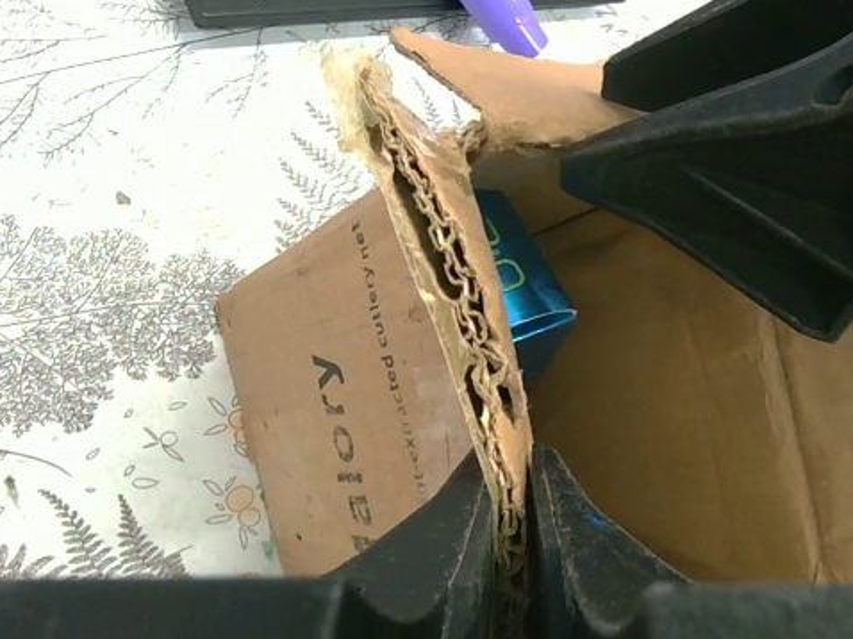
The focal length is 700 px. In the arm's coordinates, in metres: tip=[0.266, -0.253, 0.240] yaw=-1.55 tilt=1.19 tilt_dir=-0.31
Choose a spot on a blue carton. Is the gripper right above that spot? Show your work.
Blue carton: at (539, 307)
Spot straight below the gripper: (210, 486)
Error right in the picture: about 0.028 m
Error up in the picture: about 0.044 m
Picture right, in the arm's axes = (cos(yaw), sin(yaw)) = (cos(-1.55), sin(-1.55)) = (0.021, -1.000)
Picture up, in the arm's axes = (-sin(yaw), cos(yaw)) = (1.000, 0.021)
Move = error right * picture right + error up * picture up = 0.028 * (0.021, -1.000) + 0.044 * (1.000, 0.021) = (0.045, -0.027) m
Target = tip + move = (0.266, -0.253) + (0.045, -0.027) = (0.311, -0.280) m
Length of the move = sqrt(0.045^2 + (-0.027)^2) = 0.052 m
Lined up (within 0.02 m)? 0.052 >= 0.02, so no
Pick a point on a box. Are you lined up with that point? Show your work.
Box: at (761, 450)
Spot straight below the gripper: (210, 486)
Error right in the picture: about 0.112 m
Error up in the picture: about 0.010 m
Picture right, in the arm's axes = (cos(yaw), sin(yaw)) = (cos(-1.55), sin(-1.55)) = (0.021, -1.000)
Picture up, in the arm's axes = (-sin(yaw), cos(yaw)) = (1.000, 0.021)
Move = error right * picture right + error up * picture up = 0.112 * (0.021, -1.000) + 0.010 * (1.000, 0.021) = (0.012, -0.112) m
Target = tip + move = (0.266, -0.253) + (0.012, -0.112) = (0.278, -0.365) m
Length of the move = sqrt(0.012^2 + (-0.112)^2) = 0.113 m
Lined up (within 0.02 m)? 0.113 >= 0.02, so no
